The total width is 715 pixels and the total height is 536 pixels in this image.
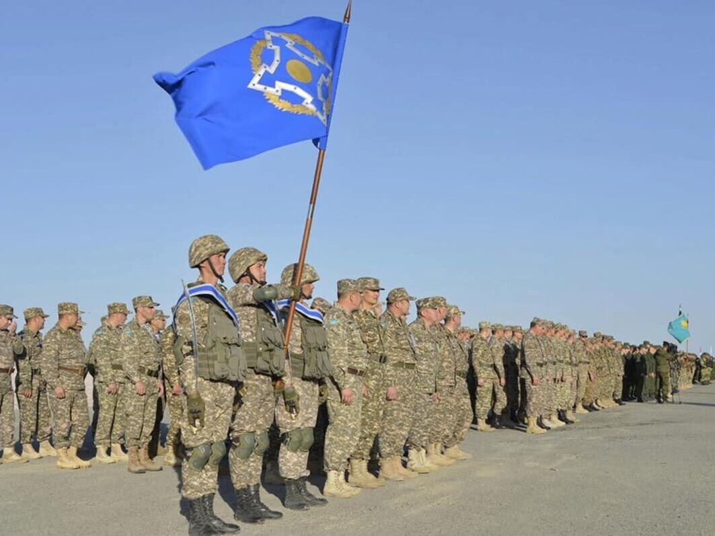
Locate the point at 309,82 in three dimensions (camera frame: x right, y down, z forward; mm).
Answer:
(-466, -1786, 7510)

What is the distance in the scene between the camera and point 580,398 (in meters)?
19.6

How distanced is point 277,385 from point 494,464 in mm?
4217

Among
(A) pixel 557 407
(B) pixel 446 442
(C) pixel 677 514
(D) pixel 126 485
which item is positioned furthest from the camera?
(A) pixel 557 407

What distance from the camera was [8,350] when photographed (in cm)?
1130

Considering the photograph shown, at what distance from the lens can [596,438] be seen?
43.3 ft

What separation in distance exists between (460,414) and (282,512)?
14.5 ft

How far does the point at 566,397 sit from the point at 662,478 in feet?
27.6

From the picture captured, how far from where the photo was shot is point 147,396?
34.4 ft

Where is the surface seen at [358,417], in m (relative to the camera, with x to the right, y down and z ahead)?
(0.01, 1.53, 8.01)

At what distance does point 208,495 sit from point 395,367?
335 centimetres

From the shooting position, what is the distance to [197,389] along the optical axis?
616cm

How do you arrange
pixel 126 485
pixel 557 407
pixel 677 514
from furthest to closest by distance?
pixel 557 407 > pixel 126 485 > pixel 677 514

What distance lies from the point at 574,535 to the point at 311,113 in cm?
432

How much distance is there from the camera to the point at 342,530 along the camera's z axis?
6226 mm

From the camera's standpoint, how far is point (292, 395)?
685 centimetres

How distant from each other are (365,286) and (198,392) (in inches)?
124

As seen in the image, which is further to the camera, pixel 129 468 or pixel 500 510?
pixel 129 468

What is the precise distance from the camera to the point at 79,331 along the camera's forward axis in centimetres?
1160

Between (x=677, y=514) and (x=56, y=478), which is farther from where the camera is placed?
(x=56, y=478)

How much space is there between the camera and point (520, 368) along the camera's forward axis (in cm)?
1556

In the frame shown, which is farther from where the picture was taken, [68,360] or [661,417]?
[661,417]

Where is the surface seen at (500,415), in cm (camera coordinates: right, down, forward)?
(321, 330, 1753)
